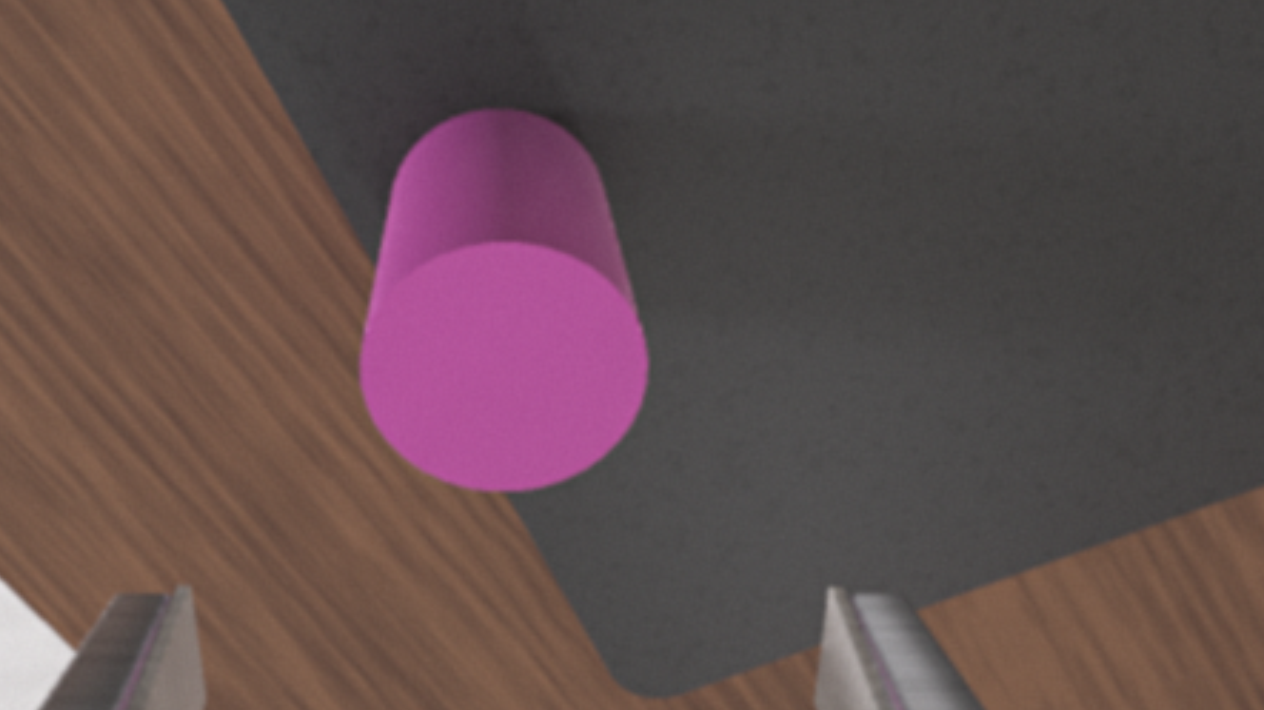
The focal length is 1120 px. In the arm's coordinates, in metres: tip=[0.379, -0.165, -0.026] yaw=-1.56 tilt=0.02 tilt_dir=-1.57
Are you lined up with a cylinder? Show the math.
Cylinder: pixel (500, 309)
Spot straight below the gripper: (501, 396)
Error right in the image: about 0.000 m
Error up in the image: about 0.015 m
Image right, in the arm's axes = (cos(yaw), sin(yaw)) = (cos(-1.56), sin(-1.56)) = (0.011, -1.000)
Image up, in the arm's axes = (-sin(yaw), cos(yaw)) = (1.000, 0.011)
Move = error right * image right + error up * image up = 0.000 * (0.011, -1.000) + 0.015 * (1.000, 0.011) = (0.015, 0.000) m
New position = tip + move = (0.379, -0.165) + (0.015, 0.000) = (0.394, -0.165) m
Distance to move = sqrt(0.015^2 + 0.000^2) = 0.015 m
Lined up (within 0.02 m)? 0.015 < 0.02, so yes
